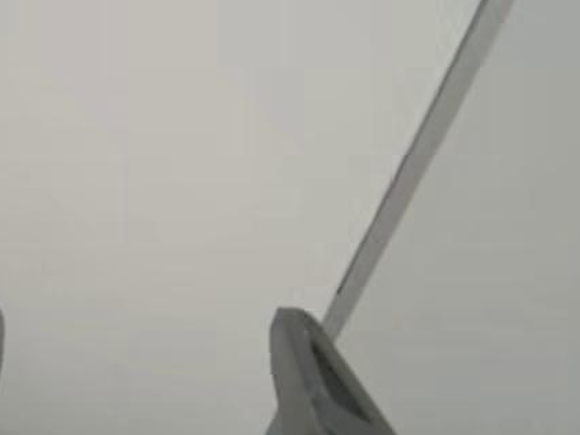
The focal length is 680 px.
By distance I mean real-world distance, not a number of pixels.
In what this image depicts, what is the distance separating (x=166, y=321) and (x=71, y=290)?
9.3cm

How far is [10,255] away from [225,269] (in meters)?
0.20

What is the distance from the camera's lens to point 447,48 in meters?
0.54

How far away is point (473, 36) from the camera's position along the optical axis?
1.781ft

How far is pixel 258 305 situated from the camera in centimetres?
62.0

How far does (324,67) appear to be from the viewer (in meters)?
0.54

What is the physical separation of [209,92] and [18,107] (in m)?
0.16

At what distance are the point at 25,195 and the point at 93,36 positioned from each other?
0.16 m

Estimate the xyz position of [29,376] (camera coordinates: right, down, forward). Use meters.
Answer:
(-0.258, 0.162, 0.645)

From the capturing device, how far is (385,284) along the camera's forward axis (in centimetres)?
62.5

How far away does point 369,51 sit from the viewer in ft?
1.76

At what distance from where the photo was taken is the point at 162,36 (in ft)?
1.71

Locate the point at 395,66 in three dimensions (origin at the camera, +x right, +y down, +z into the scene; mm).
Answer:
(76, -114, 544)

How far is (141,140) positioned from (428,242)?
0.25m

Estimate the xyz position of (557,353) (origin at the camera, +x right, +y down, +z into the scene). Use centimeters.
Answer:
(22.5, 11.8, 66.0)

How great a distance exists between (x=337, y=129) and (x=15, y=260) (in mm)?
310

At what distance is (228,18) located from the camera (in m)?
0.52

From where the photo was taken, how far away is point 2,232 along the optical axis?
0.58m
